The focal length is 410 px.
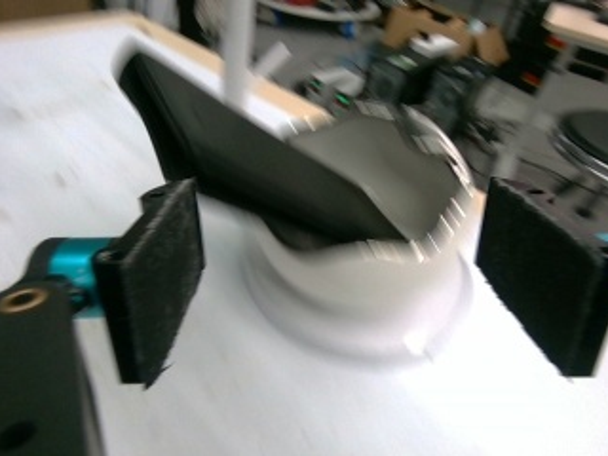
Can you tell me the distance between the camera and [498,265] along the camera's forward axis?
107 mm

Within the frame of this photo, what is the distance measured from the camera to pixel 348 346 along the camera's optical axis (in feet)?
0.811

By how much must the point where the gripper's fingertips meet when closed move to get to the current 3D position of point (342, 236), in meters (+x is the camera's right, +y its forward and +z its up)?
(0.009, 0.084, 0.002)

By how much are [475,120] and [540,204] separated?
1.965 meters

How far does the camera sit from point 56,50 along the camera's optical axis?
1.667ft

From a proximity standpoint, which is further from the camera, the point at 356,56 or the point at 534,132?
the point at 356,56

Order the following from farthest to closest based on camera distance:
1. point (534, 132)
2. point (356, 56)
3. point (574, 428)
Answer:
point (356, 56) > point (534, 132) > point (574, 428)

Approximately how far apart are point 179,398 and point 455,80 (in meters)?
1.620

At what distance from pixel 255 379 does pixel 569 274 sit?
0.192 m

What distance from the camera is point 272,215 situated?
18.1 cm

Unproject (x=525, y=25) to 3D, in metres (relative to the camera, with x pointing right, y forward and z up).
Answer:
(1.320, 2.432, 1.208)

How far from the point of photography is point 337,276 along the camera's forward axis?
21.4 centimetres

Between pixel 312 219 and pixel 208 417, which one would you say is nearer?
pixel 312 219

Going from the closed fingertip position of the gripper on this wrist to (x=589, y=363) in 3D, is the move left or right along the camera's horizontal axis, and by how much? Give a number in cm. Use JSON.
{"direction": "right", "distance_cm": 4.6}

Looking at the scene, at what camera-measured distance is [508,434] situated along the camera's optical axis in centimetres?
23.4

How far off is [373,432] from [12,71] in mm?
515

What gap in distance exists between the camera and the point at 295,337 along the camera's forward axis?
0.848 ft

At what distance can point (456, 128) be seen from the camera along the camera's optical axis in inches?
67.23

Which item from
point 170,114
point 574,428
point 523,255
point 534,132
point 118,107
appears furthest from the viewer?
point 534,132

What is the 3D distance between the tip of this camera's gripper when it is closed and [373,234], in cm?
9.5

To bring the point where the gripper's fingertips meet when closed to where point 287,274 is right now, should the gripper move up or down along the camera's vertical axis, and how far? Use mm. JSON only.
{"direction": "down", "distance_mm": 20}

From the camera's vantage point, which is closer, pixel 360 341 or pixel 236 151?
pixel 236 151

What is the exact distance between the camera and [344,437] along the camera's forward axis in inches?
8.66

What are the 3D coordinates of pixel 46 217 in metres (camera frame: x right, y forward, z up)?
(-0.189, 0.304, 0.008)

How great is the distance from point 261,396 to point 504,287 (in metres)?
0.167

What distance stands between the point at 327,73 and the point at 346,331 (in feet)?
5.893

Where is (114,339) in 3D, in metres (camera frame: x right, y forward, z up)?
(-0.034, 0.075, -0.020)
